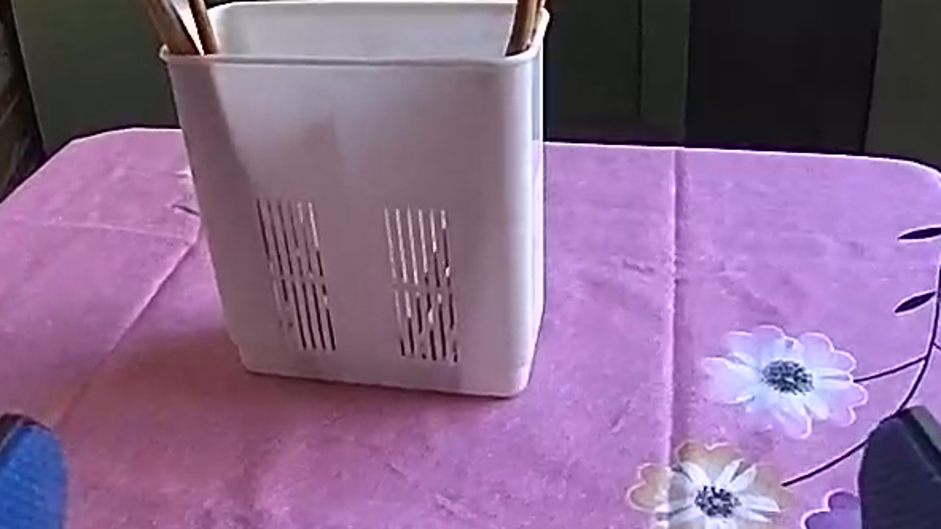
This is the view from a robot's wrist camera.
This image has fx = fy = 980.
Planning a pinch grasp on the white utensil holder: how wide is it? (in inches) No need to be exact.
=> Approximately 5 inches.
